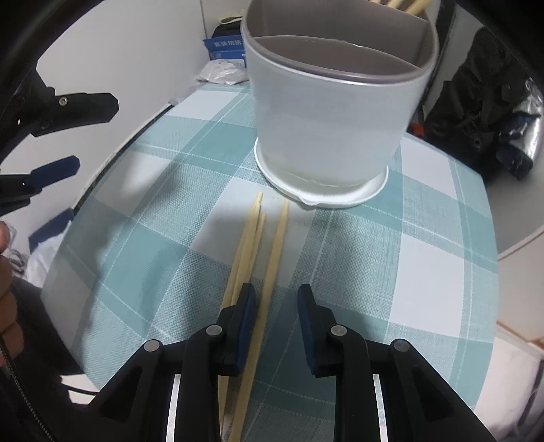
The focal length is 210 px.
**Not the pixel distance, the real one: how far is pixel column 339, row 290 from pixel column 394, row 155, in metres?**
0.156

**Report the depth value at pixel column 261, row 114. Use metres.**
0.106

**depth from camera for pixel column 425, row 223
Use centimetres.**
14.7

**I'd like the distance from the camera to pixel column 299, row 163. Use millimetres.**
119

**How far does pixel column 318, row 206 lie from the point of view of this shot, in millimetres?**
147

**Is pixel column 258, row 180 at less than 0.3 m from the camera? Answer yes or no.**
Yes.

